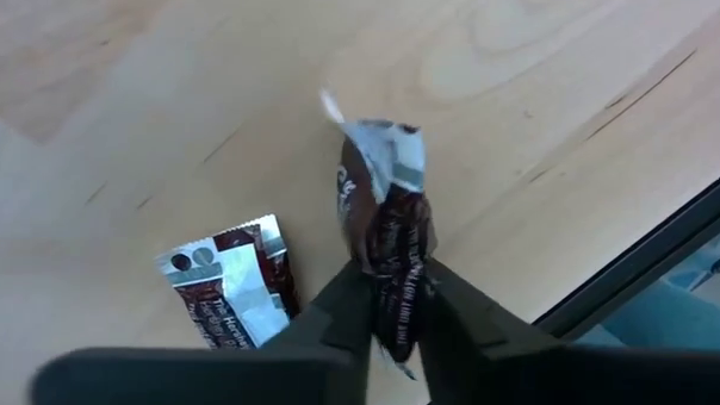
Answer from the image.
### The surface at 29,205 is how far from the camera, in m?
0.08

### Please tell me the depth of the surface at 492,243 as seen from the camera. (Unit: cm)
11

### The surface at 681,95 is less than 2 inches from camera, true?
No.

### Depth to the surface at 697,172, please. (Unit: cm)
11

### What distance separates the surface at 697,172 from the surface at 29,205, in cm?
18

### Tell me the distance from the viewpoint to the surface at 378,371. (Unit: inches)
5

